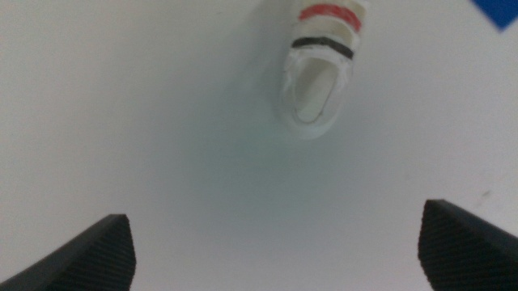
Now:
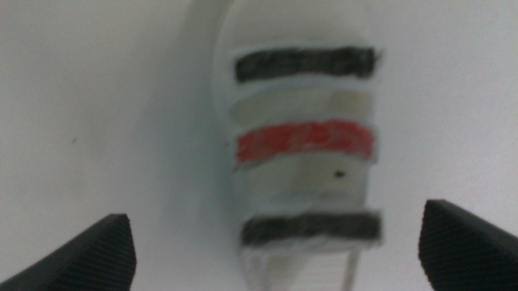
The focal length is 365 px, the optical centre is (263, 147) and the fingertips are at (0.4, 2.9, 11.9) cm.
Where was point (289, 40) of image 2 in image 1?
out of view
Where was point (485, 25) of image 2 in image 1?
out of view
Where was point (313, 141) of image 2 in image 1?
[334, 12]
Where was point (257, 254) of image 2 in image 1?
[296, 55]
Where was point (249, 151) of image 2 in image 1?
[305, 15]
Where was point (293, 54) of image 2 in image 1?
out of view
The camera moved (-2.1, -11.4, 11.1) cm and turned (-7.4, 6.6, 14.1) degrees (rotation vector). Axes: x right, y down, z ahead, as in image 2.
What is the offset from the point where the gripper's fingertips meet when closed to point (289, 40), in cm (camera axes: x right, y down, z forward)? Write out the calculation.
Match in image 1: out of view, so can't triangulate
Depth ≈ 11.2 cm
Right of the camera = (x − centre x) × depth / focal length = (289 − 263) × 11.2 / 365 = 0.8 cm
Down from the camera = (y − centre y) × depth / focal length = (40 − 147) × 11.2 / 365 = -3.3 cm
Offset = (right, down, depth) − fingertips = (0.8, -3.3, 11.2) − (0.4, 2.9, 11.9) = (0.4, -6.2, -0.7) cm
Would the fingertips close on that exact spot? no
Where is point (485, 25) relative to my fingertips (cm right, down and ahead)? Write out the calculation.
Match in image 1: out of view, so can't triangulate
Depth ≈ 13.7 cm
Right of the camera = (x − centre x) × depth / focal length = (485 − 263) × 13.7 / 365 = 8.3 cm
Down from the camera = (y − centre y) × depth / focal length = (25 − 147) × 13.7 / 365 = -4.6 cm
Offset = (right, down, depth) − fingertips = (8.3, -4.6, 13.7) − (0.4, 2.9, 11.9) = (7.9, -7.5, 1.8) cm
Would the fingertips close on that exact spot? no
